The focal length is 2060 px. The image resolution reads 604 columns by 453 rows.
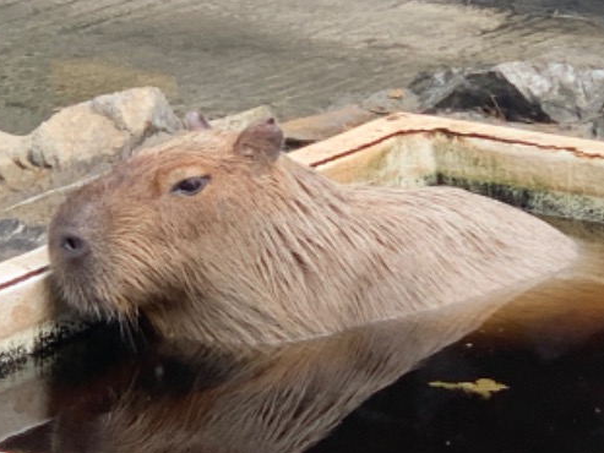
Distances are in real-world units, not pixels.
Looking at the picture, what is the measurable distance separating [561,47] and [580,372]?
3.43 m

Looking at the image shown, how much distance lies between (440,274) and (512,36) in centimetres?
324

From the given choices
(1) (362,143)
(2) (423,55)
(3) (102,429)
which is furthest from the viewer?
(2) (423,55)

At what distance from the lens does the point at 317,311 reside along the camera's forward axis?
16.3 ft

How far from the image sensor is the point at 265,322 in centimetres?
493

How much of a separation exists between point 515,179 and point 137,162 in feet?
4.21

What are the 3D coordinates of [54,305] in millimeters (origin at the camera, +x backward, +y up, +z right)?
(-4884, -187, -584)

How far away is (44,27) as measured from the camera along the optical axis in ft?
28.5

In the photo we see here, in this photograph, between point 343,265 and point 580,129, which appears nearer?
point 343,265

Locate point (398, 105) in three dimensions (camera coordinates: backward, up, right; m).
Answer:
(-6.85, 0.40, 0.32)

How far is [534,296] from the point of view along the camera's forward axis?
517 cm

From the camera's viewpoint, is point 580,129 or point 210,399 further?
point 580,129

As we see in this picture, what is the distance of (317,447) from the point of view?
4.29 m

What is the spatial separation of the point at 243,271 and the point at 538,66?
6.99ft

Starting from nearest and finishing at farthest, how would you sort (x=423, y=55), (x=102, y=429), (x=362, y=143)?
(x=102, y=429)
(x=362, y=143)
(x=423, y=55)

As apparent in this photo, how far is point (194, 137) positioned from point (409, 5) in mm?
3953

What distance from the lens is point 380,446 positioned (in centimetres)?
428

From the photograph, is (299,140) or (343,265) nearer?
(343,265)

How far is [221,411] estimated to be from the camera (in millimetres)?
4586

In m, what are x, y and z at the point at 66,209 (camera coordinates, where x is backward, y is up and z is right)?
(-4.85, 0.04, -0.55)

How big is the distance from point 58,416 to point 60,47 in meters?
4.01

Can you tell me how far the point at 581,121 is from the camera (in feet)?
21.5

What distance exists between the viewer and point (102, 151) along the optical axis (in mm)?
5945
